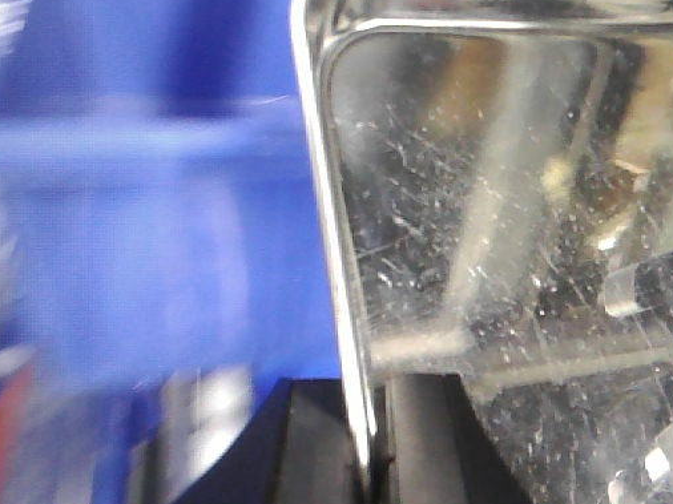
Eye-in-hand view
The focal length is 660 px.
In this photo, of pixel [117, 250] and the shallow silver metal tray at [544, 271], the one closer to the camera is the shallow silver metal tray at [544, 271].
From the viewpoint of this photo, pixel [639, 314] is 7.4 inches away.
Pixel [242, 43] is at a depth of 23.0 inches.
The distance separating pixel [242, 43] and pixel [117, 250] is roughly 13.4 inches.
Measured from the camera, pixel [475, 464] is 3.5 inches away.
